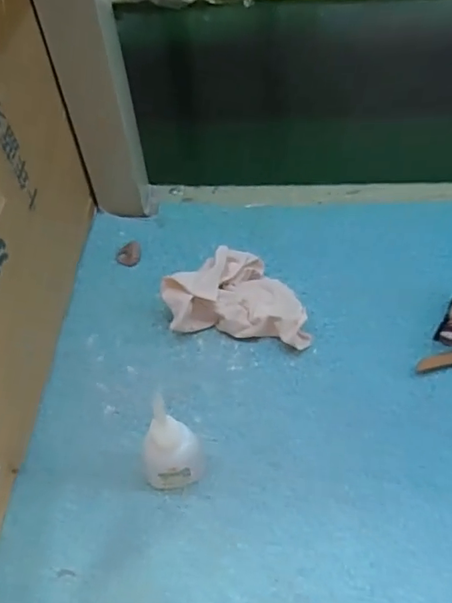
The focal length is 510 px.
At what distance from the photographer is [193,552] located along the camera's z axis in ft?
0.91

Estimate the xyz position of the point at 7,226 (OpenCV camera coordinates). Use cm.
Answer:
(-12.0, -4.1, 27.4)

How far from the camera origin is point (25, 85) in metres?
0.29

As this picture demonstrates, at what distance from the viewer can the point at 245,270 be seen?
363mm

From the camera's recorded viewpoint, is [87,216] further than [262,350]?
Yes

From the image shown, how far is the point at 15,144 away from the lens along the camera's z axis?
0.28m

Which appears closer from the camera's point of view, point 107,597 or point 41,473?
point 107,597

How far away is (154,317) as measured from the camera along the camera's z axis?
37.4cm

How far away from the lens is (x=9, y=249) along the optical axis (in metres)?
0.28

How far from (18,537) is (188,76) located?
666 millimetres

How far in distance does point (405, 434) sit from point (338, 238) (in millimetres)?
166

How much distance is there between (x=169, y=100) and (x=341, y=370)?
0.60 m

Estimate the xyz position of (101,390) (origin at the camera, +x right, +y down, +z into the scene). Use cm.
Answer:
(-8.3, 5.9, 33.8)

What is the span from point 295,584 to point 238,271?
0.19m

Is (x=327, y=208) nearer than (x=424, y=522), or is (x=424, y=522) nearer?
(x=424, y=522)

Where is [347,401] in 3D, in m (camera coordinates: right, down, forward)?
(0.077, 0.063, 0.324)

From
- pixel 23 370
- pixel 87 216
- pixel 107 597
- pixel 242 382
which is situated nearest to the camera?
pixel 107 597

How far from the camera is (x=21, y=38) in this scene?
290mm

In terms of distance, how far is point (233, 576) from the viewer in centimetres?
27.0

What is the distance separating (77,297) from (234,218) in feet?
0.48

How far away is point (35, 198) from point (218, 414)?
0.18 metres

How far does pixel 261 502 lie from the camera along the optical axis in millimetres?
290

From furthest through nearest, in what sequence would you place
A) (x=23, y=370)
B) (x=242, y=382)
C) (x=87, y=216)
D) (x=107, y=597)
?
(x=87, y=216), (x=242, y=382), (x=23, y=370), (x=107, y=597)
